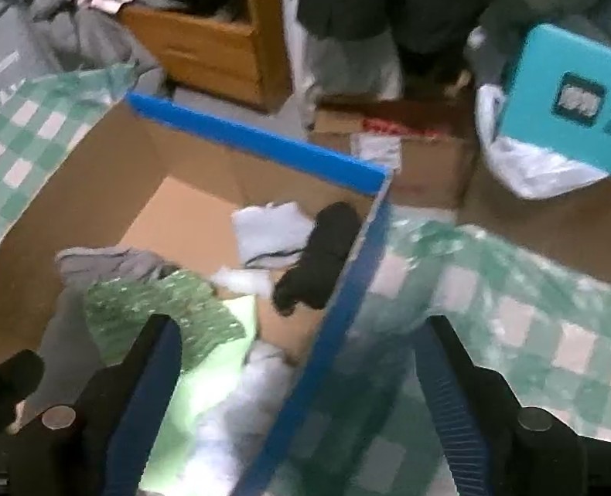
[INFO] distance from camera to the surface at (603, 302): 32.8 centimetres
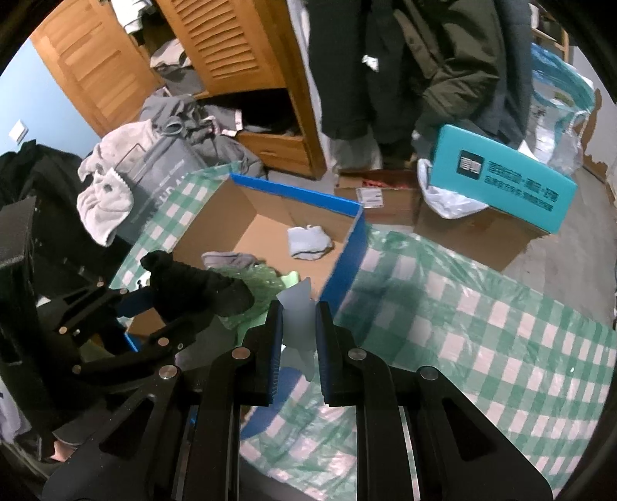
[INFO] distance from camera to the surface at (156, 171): 54.0 centimetres
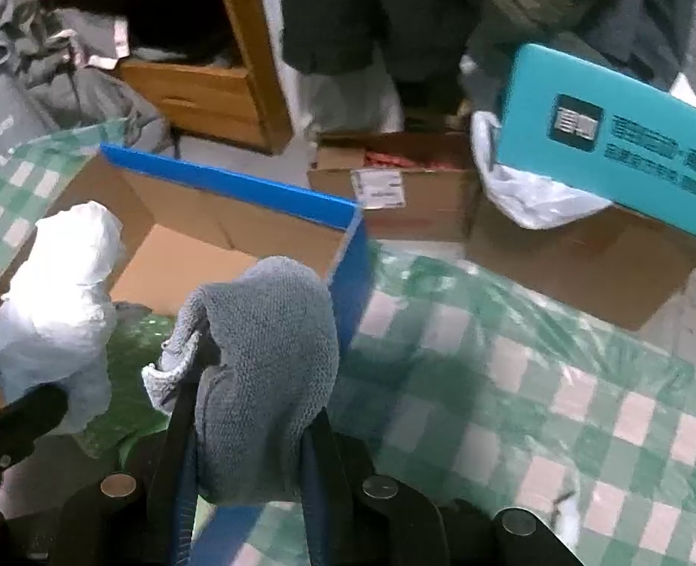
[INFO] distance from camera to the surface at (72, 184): 30.5 centimetres
